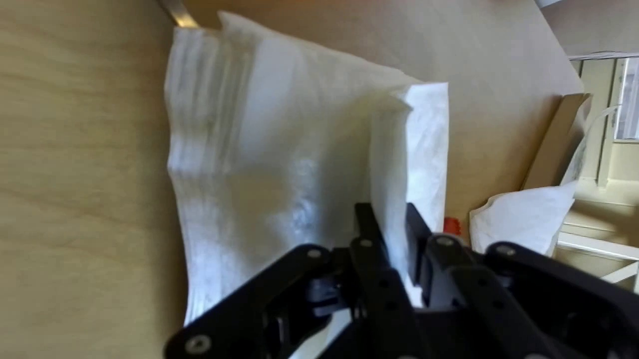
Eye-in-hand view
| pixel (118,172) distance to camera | 119 mm. |
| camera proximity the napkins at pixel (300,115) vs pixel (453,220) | The napkins at pixel (300,115). |
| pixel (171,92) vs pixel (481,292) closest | Pixel (481,292). |
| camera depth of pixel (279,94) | 139 mm. |
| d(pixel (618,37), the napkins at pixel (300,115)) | 1275 mm. |
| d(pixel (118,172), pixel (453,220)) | 248 mm. |
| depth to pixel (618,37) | 1028 mm. |
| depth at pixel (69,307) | 114 mm. |
